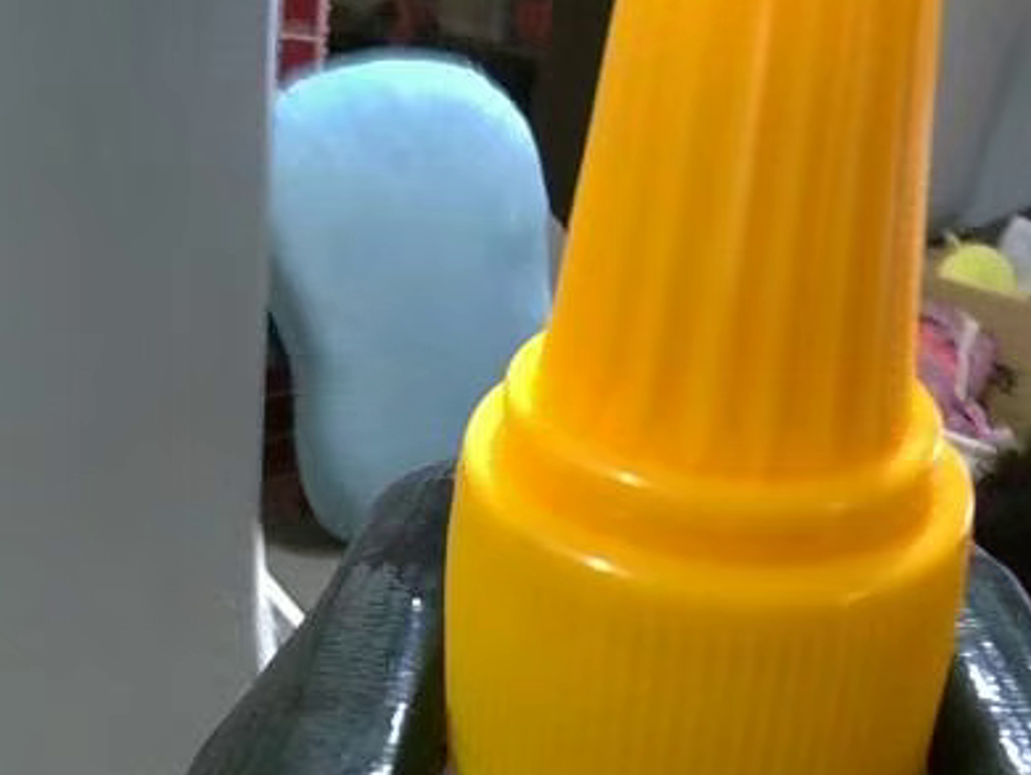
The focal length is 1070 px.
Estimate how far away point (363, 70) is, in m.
0.92
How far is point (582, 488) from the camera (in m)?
0.06
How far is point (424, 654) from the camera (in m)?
0.07
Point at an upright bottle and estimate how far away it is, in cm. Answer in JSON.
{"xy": [693, 488], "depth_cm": 5.5}
